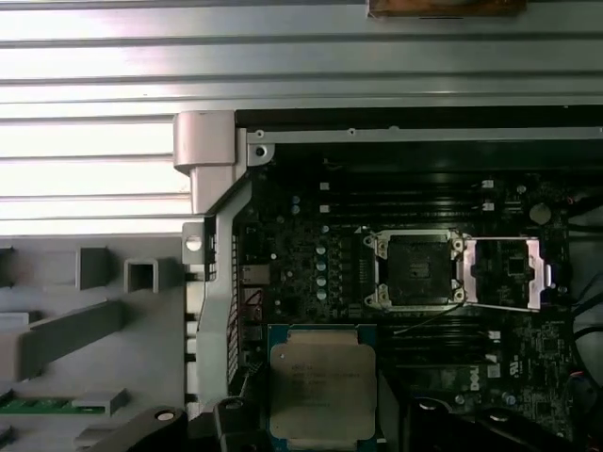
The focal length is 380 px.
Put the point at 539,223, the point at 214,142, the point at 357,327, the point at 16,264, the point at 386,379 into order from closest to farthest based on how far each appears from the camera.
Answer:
the point at 386,379
the point at 357,327
the point at 214,142
the point at 539,223
the point at 16,264

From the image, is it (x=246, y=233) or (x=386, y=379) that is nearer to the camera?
(x=386, y=379)

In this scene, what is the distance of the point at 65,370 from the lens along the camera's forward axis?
1.186ft

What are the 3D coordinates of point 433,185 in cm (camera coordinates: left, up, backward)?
(-12.5, 4.1, -34.8)

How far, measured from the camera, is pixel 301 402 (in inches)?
5.89

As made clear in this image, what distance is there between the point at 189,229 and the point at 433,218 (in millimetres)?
230

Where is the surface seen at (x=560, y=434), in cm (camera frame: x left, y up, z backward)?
(-24.2, -19.0, -34.4)

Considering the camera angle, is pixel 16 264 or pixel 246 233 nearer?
pixel 246 233

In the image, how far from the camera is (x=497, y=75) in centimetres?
37.5

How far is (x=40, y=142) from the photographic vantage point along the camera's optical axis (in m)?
0.375

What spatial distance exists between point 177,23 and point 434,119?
1.002 feet

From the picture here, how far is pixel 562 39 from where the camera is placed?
375 mm

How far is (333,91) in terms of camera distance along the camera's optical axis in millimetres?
375

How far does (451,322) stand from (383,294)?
0.226ft

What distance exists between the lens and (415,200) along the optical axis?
0.348 m

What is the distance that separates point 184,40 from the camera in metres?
0.377

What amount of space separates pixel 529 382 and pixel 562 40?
0.340 metres

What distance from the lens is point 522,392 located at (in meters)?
0.345

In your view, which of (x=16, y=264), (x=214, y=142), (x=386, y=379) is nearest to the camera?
(x=386, y=379)

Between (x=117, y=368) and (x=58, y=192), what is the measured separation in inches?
7.30

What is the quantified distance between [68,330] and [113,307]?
73mm

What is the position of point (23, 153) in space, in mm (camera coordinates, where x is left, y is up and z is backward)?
(281, 78, -375)
